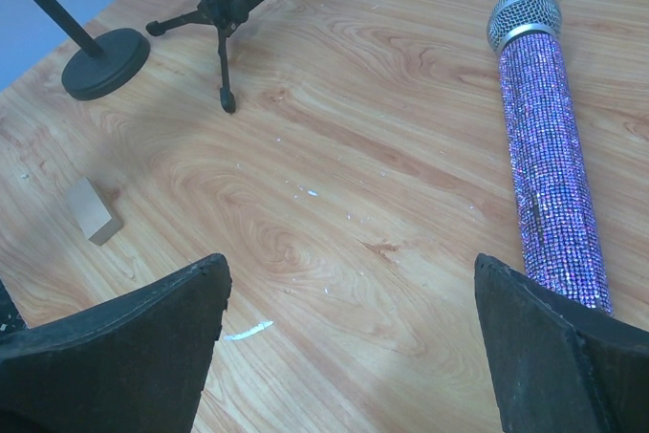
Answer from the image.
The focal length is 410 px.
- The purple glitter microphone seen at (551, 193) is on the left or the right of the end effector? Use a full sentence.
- Horizontally, the purple glitter microphone is offset from the gripper to the right.
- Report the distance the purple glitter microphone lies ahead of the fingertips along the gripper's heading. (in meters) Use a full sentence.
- The along-axis distance from the fingertips to the purple glitter microphone works out to 0.063 m.
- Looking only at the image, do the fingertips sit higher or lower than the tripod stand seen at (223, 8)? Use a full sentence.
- In the image, the fingertips appear lower than the tripod stand seen at (223, 8).
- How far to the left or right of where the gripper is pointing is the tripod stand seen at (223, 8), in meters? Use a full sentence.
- The lateral shift required before the jaws line up with the tripod stand seen at (223, 8) is 0.136 m left.
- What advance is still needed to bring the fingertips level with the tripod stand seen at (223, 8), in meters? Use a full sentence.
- The tripod stand seen at (223, 8) lies ahead of the gripper tips, along the gripper axis, by 0.337 m.
